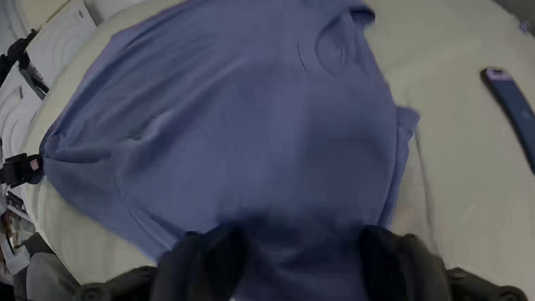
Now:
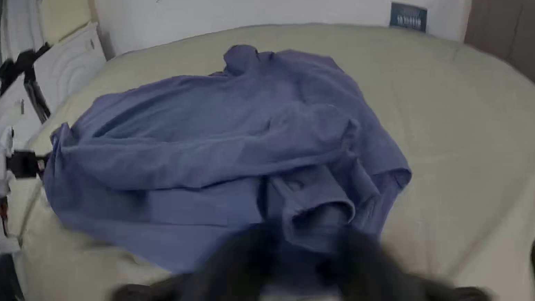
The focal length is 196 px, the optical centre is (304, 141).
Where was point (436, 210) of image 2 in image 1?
[396, 32]
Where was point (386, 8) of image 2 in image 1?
out of view
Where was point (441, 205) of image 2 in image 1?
[399, 31]
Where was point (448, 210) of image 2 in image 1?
[404, 33]
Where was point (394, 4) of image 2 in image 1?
out of view
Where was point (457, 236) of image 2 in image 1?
[413, 44]
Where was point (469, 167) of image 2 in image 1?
[420, 22]
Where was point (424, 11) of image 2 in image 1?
out of view
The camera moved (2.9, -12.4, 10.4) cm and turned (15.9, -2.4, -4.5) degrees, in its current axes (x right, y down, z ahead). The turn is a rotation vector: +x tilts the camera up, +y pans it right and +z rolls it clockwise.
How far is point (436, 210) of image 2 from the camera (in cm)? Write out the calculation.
In image 1: (396, 32)
Lens distortion: too large to triangulate
Estimated depth ≈ 12.9 cm
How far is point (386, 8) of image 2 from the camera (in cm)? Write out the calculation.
In image 1: out of view, so can't triangulate
Estimated depth ≈ 69.2 cm
